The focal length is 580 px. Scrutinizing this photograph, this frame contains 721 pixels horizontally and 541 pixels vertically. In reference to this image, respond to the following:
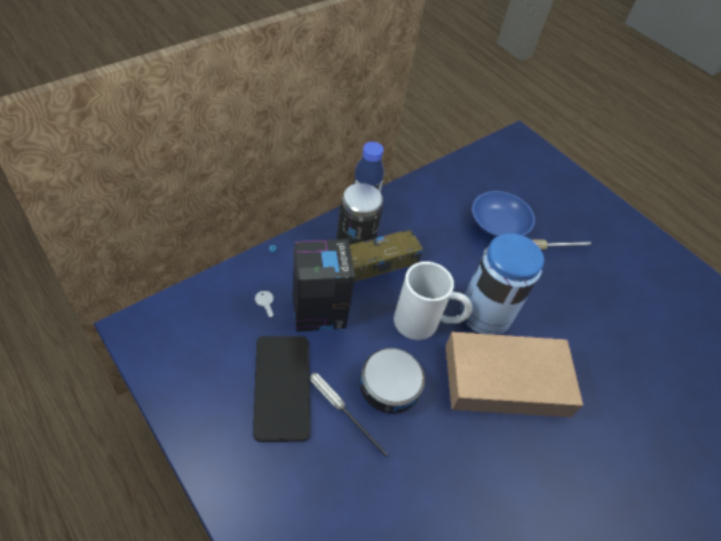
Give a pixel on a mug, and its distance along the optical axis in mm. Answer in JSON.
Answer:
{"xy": [425, 311], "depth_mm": 800}

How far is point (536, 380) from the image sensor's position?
0.795m

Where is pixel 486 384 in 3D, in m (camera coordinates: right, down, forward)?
(0.167, 0.151, 0.783)

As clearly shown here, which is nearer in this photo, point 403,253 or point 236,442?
point 236,442

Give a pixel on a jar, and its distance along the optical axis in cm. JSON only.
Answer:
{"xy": [359, 214], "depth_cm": 87.2}

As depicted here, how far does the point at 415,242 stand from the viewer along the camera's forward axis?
36.27 inches

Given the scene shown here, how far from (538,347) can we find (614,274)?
0.816 ft

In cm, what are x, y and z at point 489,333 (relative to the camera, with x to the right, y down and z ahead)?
(18.9, 9.2, 86.6)

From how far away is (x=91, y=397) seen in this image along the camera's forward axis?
63.12 inches

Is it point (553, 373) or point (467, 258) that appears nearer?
point (553, 373)

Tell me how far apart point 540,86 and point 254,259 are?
2.250 metres

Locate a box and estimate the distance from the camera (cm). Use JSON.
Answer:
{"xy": [512, 374], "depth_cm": 79.6}

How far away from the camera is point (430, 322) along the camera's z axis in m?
0.825

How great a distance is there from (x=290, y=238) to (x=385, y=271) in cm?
16.5

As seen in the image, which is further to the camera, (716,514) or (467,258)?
(467,258)

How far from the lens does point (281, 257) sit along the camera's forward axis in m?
0.923

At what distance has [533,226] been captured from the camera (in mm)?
988

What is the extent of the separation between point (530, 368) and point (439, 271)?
0.585ft

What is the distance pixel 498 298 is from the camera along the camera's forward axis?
0.799 m

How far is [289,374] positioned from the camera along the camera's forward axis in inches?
31.19
